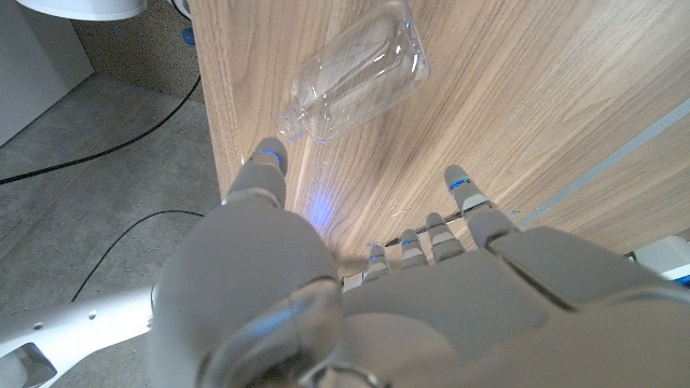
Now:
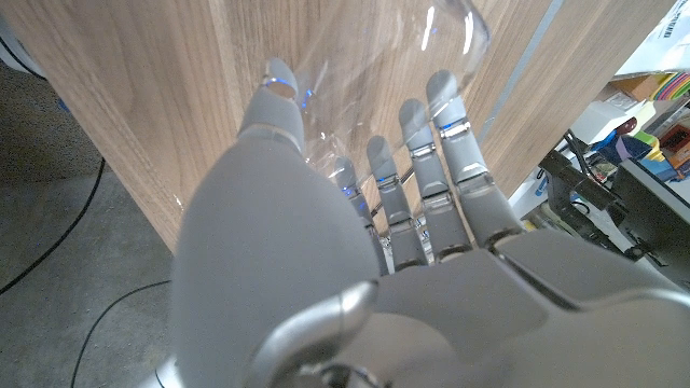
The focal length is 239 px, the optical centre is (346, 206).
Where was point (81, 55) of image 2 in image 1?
[223, 34]
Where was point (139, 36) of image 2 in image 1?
[268, 35]
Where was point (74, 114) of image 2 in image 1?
[201, 72]
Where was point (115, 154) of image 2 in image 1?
[215, 109]
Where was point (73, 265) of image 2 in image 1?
[142, 165]
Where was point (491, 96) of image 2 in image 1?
[551, 187]
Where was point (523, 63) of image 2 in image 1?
[597, 170]
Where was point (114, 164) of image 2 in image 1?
[211, 115]
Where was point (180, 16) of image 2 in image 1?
[302, 31]
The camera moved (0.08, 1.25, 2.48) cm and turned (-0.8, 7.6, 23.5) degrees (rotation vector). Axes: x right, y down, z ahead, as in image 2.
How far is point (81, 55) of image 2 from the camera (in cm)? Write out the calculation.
Match in image 1: (223, 34)
Lens distortion: small, but non-square pixels can throw off triangulation
Depth by eye ≈ 15.5 cm
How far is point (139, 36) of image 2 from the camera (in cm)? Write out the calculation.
Match in image 1: (268, 35)
Lens distortion: small, but non-square pixels can throw off triangulation
Depth by eye ≈ 16.0 cm
